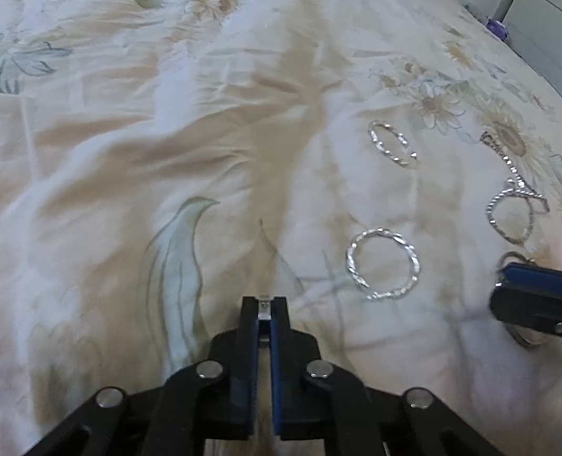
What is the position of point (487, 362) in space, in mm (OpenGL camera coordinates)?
(115, -74, -141)

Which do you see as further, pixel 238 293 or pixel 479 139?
pixel 479 139

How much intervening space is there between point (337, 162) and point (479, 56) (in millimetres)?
480

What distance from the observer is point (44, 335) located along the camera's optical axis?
8.1 cm

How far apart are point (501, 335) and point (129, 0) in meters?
0.423

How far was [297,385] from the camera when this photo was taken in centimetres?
7.7

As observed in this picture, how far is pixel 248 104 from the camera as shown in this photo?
0.167 m

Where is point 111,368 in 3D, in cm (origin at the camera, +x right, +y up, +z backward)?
(-5.4, -4.6, -8.8)

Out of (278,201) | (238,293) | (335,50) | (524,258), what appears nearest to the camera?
(238,293)

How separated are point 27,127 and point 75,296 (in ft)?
0.353

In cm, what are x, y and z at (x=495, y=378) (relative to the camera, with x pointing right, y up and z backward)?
(12.0, -8.3, -13.6)

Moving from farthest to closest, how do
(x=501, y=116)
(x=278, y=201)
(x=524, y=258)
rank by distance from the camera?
(x=501, y=116) > (x=524, y=258) > (x=278, y=201)

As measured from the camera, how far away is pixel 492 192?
210 millimetres

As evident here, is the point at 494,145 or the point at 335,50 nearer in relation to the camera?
the point at 494,145

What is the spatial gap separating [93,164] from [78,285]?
0.182ft

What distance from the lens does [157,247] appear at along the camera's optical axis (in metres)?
0.119

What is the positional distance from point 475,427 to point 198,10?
38.9 cm

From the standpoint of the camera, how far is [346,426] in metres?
0.059

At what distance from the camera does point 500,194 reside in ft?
0.688

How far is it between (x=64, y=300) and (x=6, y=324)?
2.7 centimetres

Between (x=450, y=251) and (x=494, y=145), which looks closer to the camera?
(x=450, y=251)

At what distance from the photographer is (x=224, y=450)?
0.310 ft

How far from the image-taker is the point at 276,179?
0.537 feet
